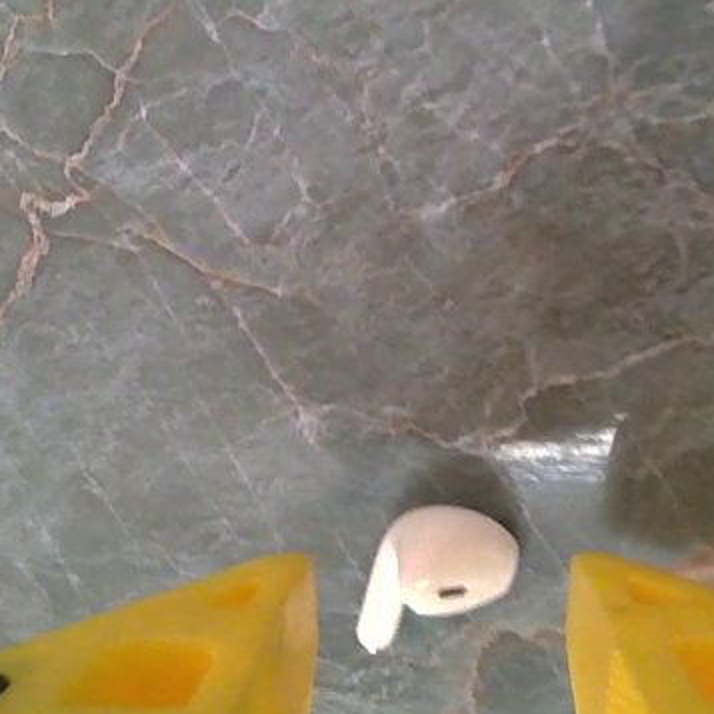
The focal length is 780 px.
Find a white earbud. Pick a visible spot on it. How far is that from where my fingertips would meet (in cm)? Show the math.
Where the fingertips would meet: pixel (443, 589), depth ≈ 9.3 cm
White earbud: pixel (447, 561), depth ≈ 10.4 cm
Ahead = object depth − fingertip depth = 10.4 − 9.3 = 1.1 cm
Right of the fingertips ≈ 0.1 cm
Down from the fingertips ≈ 0.0 cm
Total distance = √(ahead² + right² + down²) = √(1.1² + 0.1² + 0.0²) = 1.1 cm
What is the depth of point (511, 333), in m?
0.097
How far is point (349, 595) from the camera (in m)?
0.125
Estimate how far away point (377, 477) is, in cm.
11.3
